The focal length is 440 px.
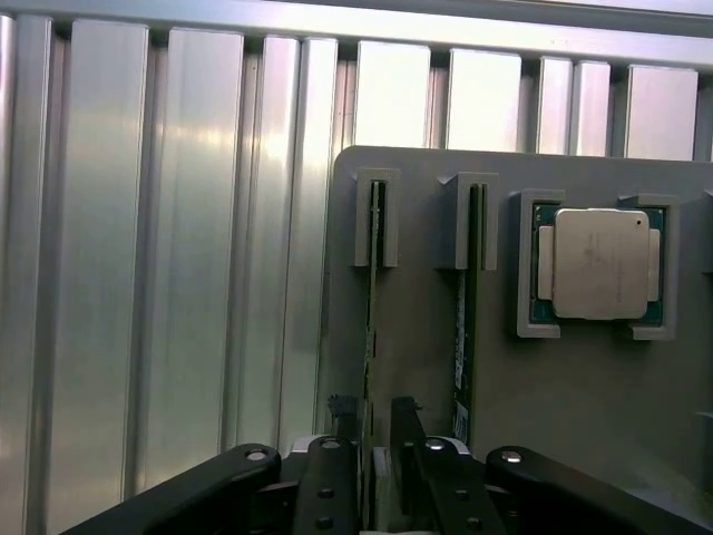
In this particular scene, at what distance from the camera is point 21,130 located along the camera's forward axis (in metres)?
0.180

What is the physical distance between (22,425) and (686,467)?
28.1cm

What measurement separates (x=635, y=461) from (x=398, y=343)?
11.4 centimetres

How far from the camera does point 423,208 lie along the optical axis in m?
0.180

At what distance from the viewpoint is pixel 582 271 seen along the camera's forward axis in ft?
0.551

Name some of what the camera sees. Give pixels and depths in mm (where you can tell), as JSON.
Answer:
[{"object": "processor", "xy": [601, 264], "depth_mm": 168}, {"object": "ram", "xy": [373, 280]}, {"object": "grey holder", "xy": [579, 390], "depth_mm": 182}]

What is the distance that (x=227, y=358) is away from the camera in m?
0.186

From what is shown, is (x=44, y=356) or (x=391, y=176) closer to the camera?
(x=391, y=176)

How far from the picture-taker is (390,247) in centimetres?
15.6

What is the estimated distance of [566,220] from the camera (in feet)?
0.551

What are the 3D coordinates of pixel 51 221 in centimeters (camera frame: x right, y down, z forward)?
(-12.7, -2.1, 18.1)

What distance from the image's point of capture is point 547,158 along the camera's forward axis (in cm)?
18.2

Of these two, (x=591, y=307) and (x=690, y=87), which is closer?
(x=591, y=307)

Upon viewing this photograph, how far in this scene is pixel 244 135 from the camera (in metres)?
0.188

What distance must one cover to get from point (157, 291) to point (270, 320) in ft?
0.160

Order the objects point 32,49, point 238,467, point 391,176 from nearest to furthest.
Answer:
1. point 238,467
2. point 391,176
3. point 32,49

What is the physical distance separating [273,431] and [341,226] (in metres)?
0.091

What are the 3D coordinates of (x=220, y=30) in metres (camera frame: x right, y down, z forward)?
(-0.057, -0.103, 0.184)
